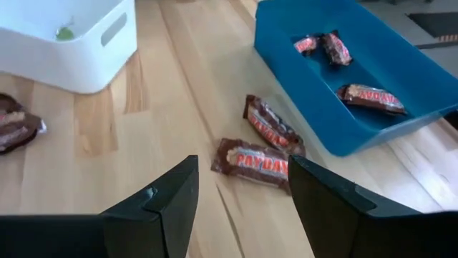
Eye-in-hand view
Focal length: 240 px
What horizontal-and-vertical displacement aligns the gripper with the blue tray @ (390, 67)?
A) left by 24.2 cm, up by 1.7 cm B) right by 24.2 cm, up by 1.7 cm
B
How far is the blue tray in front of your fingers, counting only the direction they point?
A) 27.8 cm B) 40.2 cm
A
